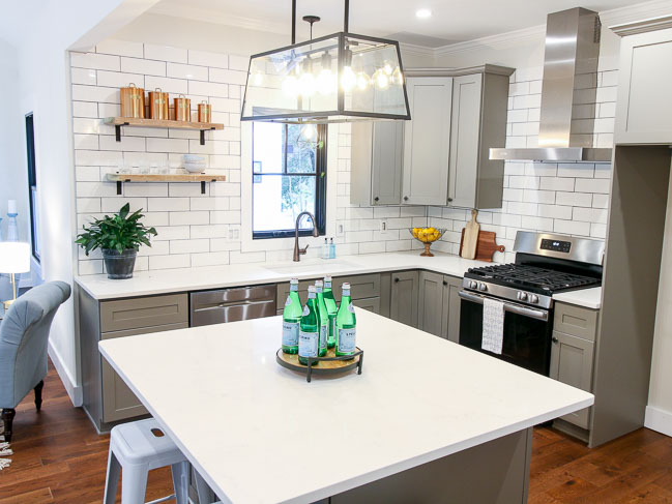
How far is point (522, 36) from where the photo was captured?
15.0ft

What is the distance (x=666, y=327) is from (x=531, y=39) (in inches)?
89.5

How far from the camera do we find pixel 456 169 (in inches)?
192

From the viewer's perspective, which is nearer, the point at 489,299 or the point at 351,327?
the point at 351,327

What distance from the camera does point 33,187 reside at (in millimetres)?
6147

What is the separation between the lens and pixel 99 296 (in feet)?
11.6

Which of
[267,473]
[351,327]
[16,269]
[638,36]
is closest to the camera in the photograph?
[267,473]

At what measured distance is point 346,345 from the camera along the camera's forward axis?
88.9 inches

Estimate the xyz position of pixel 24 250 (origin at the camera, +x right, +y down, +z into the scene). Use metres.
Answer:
(-2.41, -0.01, 4.72)

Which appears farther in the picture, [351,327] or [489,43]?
[489,43]

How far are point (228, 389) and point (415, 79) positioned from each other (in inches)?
137

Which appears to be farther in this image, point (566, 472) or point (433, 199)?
point (433, 199)

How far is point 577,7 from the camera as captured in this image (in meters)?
3.84

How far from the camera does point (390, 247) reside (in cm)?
549

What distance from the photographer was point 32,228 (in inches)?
254

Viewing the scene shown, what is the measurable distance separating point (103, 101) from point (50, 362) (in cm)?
238

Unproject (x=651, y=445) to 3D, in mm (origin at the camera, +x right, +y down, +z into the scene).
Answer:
(1969, 1207, 3739)

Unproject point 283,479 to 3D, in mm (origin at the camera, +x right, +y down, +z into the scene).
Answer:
(-132, 571, 1518)

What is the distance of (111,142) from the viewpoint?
4.01 meters

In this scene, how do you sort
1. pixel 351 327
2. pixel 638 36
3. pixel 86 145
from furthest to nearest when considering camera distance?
pixel 86 145, pixel 638 36, pixel 351 327

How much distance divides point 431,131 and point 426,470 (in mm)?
3382

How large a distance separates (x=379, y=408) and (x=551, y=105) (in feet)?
9.44

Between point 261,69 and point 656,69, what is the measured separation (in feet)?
7.22
